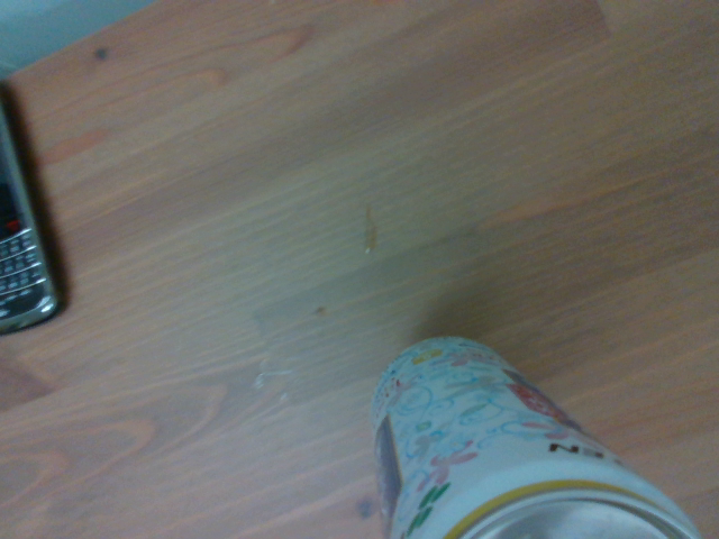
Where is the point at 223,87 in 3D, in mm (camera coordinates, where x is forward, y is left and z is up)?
(288, 58, 74)

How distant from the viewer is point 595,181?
0.900 ft

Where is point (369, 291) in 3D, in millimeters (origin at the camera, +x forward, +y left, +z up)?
(287, -3, -12)

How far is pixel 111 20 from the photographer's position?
0.968 ft

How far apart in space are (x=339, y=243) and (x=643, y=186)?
0.124m

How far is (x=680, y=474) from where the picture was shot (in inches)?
11.04

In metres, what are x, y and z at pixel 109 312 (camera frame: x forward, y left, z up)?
(0.300, 0.110, -0.022)

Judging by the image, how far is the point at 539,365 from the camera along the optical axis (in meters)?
0.283

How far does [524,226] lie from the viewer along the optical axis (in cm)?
27.9

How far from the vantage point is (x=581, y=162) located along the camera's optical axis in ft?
0.900

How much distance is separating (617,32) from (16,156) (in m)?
0.253

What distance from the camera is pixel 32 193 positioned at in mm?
299

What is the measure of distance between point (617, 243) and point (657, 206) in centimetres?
2.1

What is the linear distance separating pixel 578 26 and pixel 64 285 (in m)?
0.242

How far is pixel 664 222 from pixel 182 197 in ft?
0.650

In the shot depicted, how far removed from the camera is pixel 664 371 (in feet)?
0.911

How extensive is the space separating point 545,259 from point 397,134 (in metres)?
0.080

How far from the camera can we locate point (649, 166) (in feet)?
0.892
